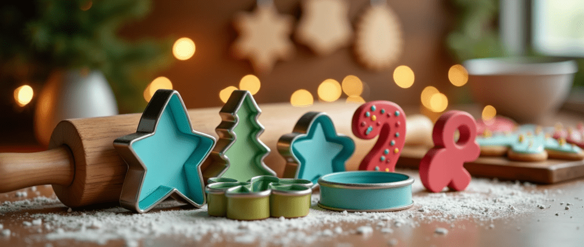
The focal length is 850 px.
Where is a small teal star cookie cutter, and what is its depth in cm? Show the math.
Pixel: (163, 156)
Edges: (149, 209), (174, 90)
Apparent size = √((174 - 149)² + (209 - 90)²) = 122 px
True size ≈ 8.6 cm
Distance = focal length · true size / apparent size = 850 · 8.6 / 122 = 59.9 cm
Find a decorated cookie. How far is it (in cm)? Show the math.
Pixel: (383, 128)
Edges: (378, 100), (384, 170)
Apparent size = √((384 - 378)² + (170 - 100)²) = 70 px
True size ≈ 5.5 cm
Distance = focal length · true size / apparent size = 850 · 5.5 / 70 = 66.8 cm
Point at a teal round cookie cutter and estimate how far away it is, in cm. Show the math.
Pixel: (366, 191)
Edges: (320, 191), (410, 191)
Apparent size = 410 - 320 = 90 px
True size ≈ 6.3 cm
Distance = focal length · true size / apparent size = 850 · 6.3 / 90 = 59.5 cm
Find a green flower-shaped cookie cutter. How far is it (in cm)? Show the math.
Pixel: (259, 198)
Edges: (207, 198), (310, 197)
Apparent size = √((310 - 207)² + (198 - 197)²) = 103 px
True size ≈ 7.0 cm
Distance = focal length · true size / apparent size = 850 · 7.0 / 103 = 57.8 cm
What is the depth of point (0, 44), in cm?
87.1
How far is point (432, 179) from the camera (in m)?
0.66
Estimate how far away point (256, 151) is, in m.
0.66
